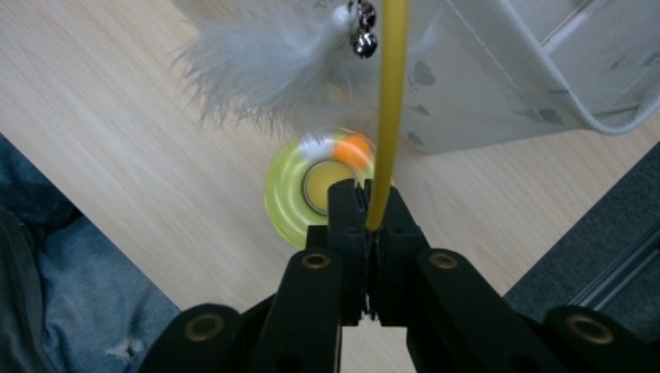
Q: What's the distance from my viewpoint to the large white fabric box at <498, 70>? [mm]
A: 161 millimetres, roughly.
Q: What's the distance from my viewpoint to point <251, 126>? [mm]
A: 323 millimetres, roughly.
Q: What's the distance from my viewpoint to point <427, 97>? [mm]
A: 235 millimetres, roughly.
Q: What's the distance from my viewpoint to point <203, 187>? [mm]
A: 320 millimetres, roughly.
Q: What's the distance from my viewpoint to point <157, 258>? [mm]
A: 318 millimetres, roughly.
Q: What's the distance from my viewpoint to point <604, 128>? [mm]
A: 140 millimetres, roughly.
